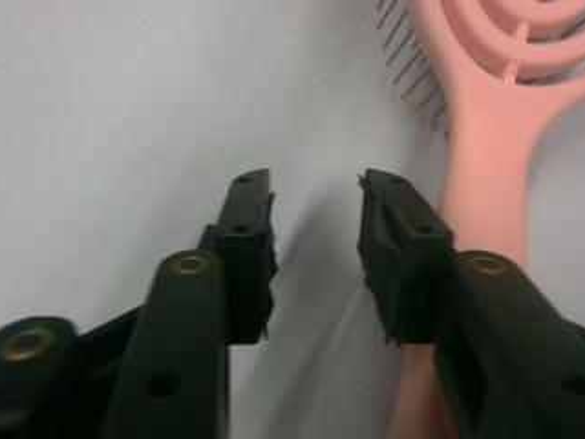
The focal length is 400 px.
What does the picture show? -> A black two-fingered gripper is open over a plain pale surface, with a pink hairbrush lying on the right, partly behind one finger.
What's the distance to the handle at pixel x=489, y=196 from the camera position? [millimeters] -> 85 mm
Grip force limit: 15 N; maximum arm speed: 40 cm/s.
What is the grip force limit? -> 15 N
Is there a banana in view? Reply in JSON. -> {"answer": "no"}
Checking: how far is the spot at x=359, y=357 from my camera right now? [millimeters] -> 113 mm
